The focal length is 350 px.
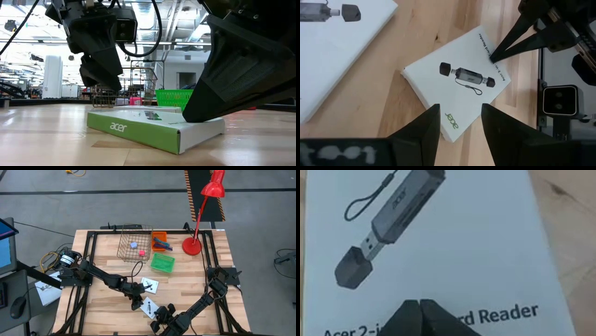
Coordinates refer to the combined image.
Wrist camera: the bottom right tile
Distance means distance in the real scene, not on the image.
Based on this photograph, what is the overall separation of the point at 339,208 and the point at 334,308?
0.133 ft

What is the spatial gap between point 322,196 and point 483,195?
0.204ft

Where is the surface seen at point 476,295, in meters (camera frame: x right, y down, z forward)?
(0.008, 0.012, 0.104)

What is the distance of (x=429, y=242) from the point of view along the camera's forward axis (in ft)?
0.38

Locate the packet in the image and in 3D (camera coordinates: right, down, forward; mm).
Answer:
[472, 231], at (7, -7, 114)

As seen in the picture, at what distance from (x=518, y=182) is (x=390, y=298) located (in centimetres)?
5.7

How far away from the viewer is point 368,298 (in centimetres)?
11.0

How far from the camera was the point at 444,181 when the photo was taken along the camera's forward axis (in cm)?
12.6

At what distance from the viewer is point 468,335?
8.2cm

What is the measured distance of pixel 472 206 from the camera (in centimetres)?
11.9

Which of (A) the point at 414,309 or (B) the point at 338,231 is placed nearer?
(A) the point at 414,309

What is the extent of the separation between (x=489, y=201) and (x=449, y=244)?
20 mm

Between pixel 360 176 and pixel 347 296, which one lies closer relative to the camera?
pixel 347 296

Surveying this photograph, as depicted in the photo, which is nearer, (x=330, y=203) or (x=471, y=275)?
(x=471, y=275)

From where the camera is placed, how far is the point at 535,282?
0.10 meters

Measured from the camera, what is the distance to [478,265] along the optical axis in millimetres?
108

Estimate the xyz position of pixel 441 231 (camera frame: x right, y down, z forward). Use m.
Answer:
(-0.003, -0.007, 0.116)

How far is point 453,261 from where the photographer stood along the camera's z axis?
11.0 centimetres
